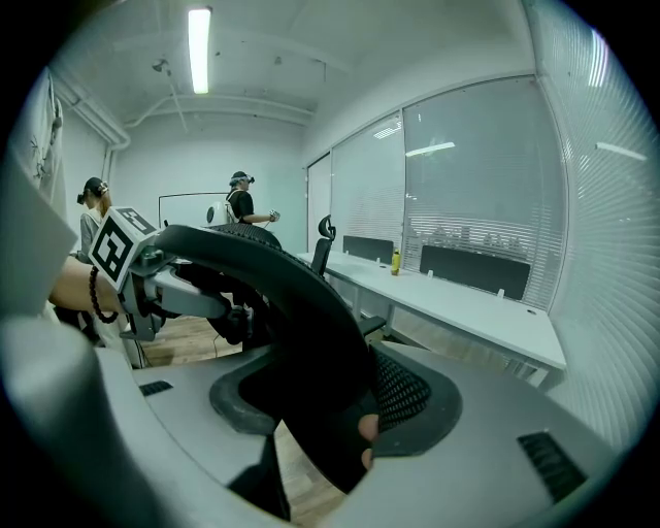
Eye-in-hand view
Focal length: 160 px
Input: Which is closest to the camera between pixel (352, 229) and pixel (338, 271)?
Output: pixel (338, 271)
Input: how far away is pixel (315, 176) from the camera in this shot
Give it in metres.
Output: about 2.70 m
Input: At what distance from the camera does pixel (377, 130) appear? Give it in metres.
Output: about 1.40 m
